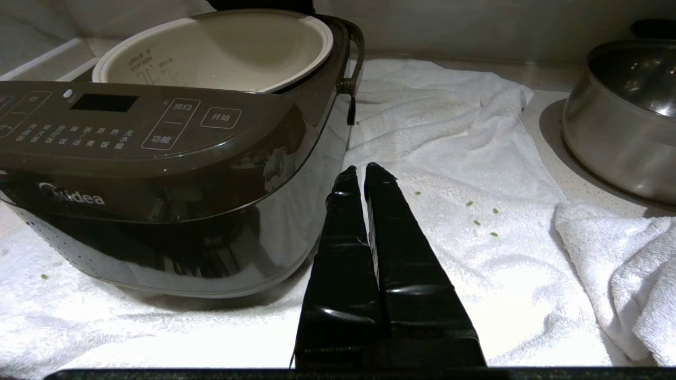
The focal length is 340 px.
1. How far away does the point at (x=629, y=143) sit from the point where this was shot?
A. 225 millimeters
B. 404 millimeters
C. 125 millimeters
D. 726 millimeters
B. 404 millimeters
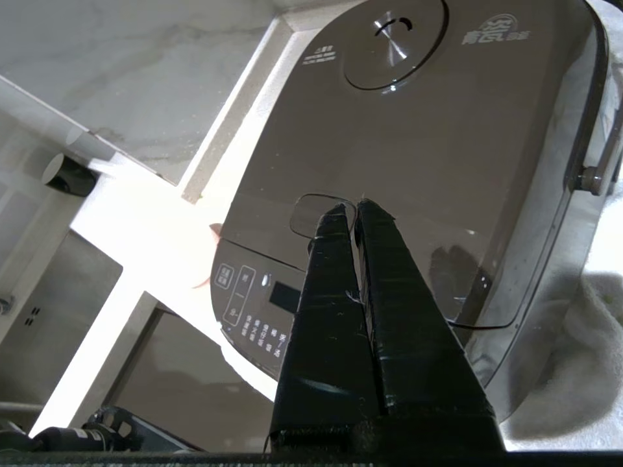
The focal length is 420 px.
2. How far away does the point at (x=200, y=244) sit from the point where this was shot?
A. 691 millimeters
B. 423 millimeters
A. 691 millimeters
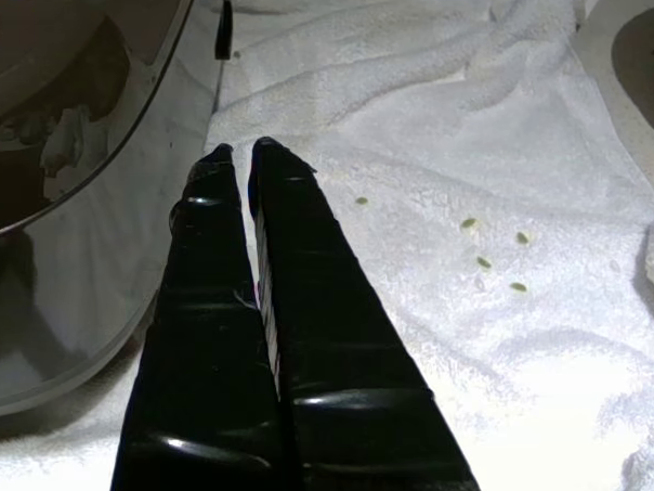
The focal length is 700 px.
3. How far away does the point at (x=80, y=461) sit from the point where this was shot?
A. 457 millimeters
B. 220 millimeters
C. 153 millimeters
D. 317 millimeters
D. 317 millimeters
